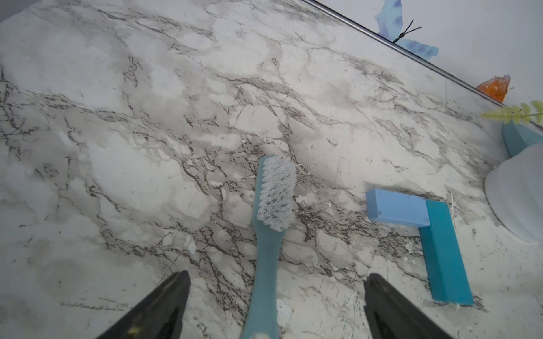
The light-blue block at pixel (393, 207) has a width of 0.031 meters.
The camera depth at the light-blue block at pixel (393, 207) is 0.194 meters.
Measured end to end, the light-blue block at pixel (393, 207) is approximately 0.064 meters.
